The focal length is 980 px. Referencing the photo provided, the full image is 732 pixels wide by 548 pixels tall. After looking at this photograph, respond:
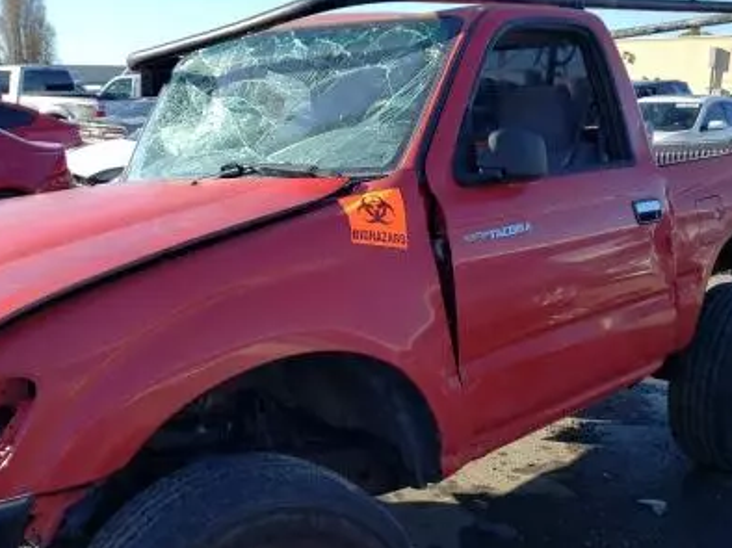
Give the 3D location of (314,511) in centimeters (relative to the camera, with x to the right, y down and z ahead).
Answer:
(-12, 57, 231)

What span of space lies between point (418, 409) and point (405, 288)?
39 cm

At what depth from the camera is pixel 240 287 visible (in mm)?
2437

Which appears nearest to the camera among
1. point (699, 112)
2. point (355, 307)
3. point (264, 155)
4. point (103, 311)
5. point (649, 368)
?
point (103, 311)

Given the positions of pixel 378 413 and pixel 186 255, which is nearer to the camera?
pixel 186 255

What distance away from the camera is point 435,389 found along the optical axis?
9.53ft

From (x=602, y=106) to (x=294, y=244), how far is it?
1.83 m

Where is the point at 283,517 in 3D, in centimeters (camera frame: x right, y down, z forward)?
(-19, 57, 226)

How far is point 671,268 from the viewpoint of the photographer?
3980mm

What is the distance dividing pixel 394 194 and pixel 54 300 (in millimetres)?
1072

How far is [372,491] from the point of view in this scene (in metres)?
3.23

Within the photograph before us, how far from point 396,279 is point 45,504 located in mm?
1135

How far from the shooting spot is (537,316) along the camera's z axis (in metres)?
3.28

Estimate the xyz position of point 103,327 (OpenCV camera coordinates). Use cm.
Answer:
(-60, 12, 220)

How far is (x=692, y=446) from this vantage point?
14.9 ft

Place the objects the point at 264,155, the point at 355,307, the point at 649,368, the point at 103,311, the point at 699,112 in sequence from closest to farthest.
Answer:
the point at 103,311 → the point at 355,307 → the point at 264,155 → the point at 649,368 → the point at 699,112

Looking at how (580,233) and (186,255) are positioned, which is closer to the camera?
(186,255)

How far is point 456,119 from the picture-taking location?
3071 millimetres

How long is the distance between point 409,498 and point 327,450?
141 centimetres

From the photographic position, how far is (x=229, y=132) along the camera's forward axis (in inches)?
141

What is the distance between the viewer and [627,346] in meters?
3.78

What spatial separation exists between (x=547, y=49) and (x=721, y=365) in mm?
1607

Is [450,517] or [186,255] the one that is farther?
[450,517]
